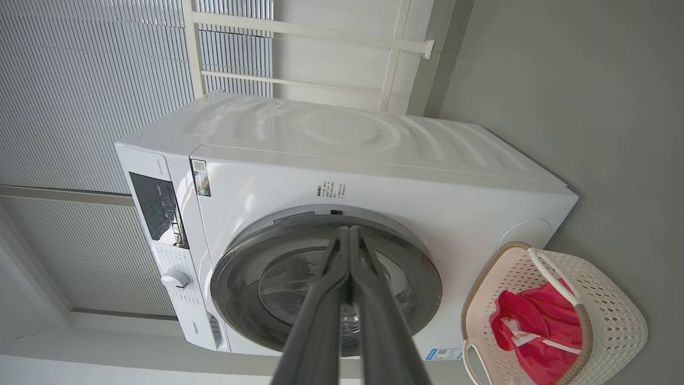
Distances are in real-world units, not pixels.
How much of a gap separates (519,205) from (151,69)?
1.524 meters

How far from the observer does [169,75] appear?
119.1 centimetres

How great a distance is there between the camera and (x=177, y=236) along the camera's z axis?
1.691ft

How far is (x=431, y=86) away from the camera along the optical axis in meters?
1.128

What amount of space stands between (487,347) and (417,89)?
1098mm

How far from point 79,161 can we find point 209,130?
4.485ft

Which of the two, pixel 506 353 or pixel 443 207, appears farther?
pixel 506 353

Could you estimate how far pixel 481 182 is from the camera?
1.560 ft

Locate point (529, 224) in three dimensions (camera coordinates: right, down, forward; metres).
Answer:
(0.359, 0.018, 0.487)

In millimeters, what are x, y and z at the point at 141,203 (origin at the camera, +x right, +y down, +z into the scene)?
(-367, -22, 480)

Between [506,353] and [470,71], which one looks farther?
[470,71]

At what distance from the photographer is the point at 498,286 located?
541mm

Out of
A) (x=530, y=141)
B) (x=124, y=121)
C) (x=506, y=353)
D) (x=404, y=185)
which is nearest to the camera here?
(x=404, y=185)

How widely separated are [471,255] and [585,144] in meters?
0.323

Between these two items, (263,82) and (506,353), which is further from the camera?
(263,82)

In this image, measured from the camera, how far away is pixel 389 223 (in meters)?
0.471

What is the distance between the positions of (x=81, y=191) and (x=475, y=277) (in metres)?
1.957

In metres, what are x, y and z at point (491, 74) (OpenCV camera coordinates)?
(0.502, -0.469, 0.852)

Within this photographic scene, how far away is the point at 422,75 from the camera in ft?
3.870

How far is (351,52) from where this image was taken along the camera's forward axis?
1.166 metres

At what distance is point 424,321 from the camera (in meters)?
0.564

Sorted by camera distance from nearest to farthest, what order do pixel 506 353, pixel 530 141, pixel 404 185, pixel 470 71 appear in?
pixel 404 185 < pixel 506 353 < pixel 530 141 < pixel 470 71

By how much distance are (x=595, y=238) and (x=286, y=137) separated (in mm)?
631
